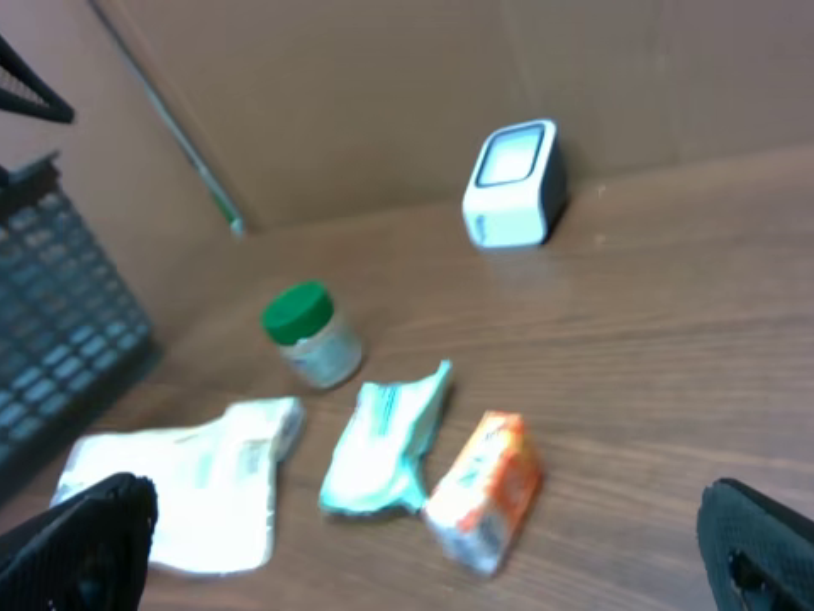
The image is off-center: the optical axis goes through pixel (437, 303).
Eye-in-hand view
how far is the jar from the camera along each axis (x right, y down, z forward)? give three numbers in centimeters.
[-11.4, 1.9, 47.3]

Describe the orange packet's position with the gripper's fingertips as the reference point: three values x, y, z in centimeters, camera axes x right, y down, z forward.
[2.6, 6.6, 19.9]

